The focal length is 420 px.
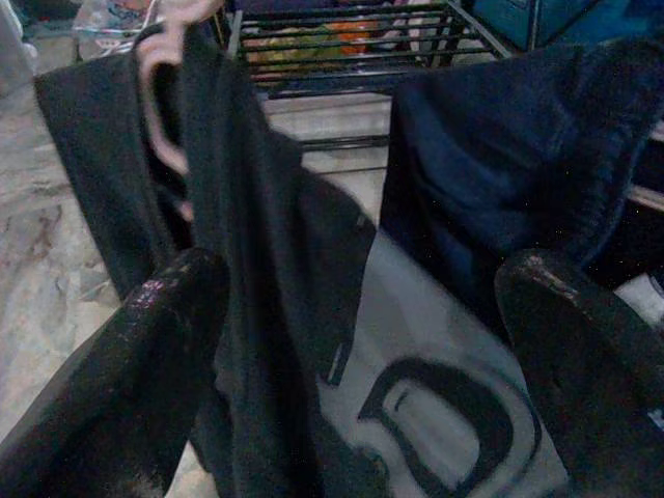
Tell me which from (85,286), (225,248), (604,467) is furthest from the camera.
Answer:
(85,286)

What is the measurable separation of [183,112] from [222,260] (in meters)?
0.047

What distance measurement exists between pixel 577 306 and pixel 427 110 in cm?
23.3

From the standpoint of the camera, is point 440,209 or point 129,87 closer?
point 129,87

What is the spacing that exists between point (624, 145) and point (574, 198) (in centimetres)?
3.6

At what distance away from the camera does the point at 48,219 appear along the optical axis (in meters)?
1.122

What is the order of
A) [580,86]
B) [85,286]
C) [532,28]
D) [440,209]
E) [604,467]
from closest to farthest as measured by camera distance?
[604,467] < [580,86] < [440,209] < [532,28] < [85,286]

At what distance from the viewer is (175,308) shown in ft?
0.236

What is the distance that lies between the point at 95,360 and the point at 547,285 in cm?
7.8

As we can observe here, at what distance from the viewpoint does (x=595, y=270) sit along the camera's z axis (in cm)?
23.9

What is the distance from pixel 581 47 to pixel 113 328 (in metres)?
0.244

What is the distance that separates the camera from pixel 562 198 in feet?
0.760

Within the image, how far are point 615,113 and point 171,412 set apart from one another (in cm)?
23.0

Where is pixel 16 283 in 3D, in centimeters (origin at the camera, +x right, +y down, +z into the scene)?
(-73.3, 7.9, 97.4)

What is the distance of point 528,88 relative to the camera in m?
0.230

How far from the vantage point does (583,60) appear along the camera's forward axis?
0.209 meters

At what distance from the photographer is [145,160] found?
15.8 cm

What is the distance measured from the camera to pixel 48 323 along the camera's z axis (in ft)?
2.958

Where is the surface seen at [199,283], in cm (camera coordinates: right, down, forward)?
(-2.6, 0.7, 8.2)

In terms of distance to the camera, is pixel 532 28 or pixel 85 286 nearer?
pixel 532 28

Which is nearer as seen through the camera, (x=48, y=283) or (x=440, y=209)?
(x=440, y=209)

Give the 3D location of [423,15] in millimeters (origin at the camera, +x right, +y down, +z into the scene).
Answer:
(227, -576, 1021)

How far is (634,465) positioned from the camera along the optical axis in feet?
0.193
